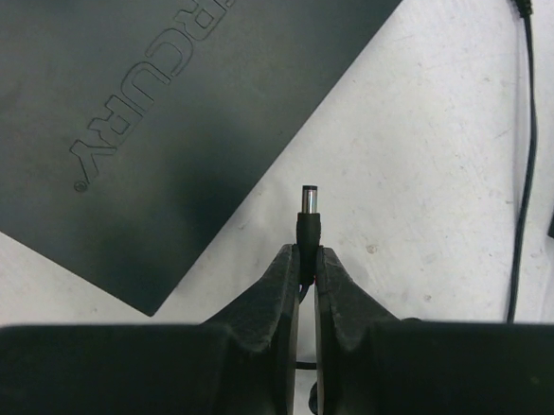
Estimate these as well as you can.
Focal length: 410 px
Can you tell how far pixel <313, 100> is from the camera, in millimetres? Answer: Maybe 146 millimetres.
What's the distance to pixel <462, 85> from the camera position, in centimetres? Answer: Pixel <462, 85> sits about 18.2 centimetres away.
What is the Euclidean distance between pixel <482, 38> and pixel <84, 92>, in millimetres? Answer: Looks like 166 millimetres.
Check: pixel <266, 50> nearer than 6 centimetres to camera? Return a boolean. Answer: False
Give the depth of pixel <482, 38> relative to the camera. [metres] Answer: Pixel <482, 38> sits about 0.179 metres away.
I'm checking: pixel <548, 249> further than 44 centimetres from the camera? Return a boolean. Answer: False
